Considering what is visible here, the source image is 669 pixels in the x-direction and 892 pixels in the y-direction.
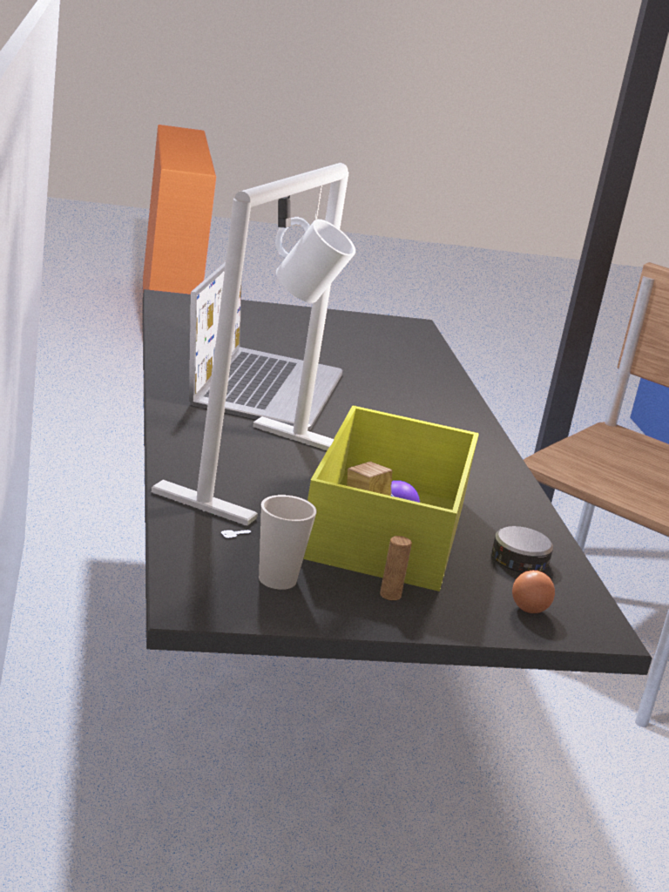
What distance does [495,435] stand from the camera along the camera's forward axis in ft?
7.47

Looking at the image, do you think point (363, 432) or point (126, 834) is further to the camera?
point (126, 834)

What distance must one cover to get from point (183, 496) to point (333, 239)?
1.524 feet

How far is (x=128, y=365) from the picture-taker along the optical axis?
4116 mm

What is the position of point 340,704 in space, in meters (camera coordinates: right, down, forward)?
(0.012, 0.525, 2.563)

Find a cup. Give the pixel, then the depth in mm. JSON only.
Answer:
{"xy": [283, 539], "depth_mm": 1617}

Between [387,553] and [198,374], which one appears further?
[198,374]

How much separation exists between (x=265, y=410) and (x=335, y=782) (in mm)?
711

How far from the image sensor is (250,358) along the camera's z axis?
2408 mm

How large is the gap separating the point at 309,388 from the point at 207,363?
24.9cm

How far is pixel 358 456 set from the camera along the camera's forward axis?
1991mm

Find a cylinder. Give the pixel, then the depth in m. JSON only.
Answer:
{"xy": [395, 568], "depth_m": 1.653}

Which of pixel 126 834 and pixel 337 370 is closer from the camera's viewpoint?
pixel 126 834

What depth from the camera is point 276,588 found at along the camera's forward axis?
65.14 inches

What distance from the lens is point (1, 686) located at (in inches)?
96.14

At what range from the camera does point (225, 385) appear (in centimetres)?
175.7

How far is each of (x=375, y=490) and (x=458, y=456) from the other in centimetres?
27.3

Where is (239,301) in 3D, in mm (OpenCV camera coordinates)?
(-181, -276, 2415)

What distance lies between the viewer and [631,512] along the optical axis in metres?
2.55
